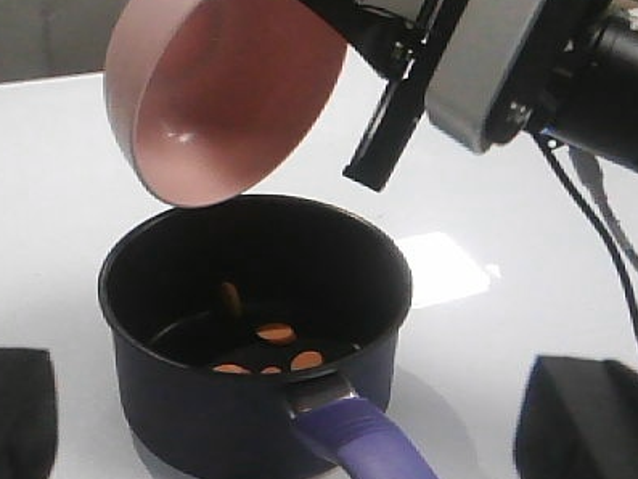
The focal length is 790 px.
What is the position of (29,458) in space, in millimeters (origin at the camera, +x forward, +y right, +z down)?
(92, -34, 26)

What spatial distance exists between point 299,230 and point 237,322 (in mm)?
79

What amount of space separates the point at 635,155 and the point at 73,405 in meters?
0.331

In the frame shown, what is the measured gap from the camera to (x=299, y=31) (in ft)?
1.232

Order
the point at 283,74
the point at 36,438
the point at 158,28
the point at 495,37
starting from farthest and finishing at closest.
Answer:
the point at 283,74
the point at 158,28
the point at 495,37
the point at 36,438

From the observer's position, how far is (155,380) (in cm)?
38.6

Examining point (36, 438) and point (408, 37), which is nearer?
point (36, 438)

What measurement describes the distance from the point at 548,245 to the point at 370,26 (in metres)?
0.358

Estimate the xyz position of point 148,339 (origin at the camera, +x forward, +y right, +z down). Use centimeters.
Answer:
(49.2, -10.7, 6.3)

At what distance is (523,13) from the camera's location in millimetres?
235

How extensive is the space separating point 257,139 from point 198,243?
0.122m

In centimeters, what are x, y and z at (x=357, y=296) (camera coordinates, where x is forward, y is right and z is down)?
(48.3, 2.3, 3.5)

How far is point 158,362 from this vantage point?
0.373 meters

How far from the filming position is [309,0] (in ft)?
1.056

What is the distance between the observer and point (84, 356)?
0.493 metres

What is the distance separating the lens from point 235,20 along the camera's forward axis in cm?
37.6

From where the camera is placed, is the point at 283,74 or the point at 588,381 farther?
the point at 283,74

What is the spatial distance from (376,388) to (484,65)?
0.214m

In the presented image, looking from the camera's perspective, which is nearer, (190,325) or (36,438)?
(36,438)

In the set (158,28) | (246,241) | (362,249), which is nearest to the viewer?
(158,28)

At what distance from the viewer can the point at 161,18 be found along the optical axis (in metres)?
0.295

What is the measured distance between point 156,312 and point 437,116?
28.4 cm

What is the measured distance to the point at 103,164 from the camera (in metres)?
0.708
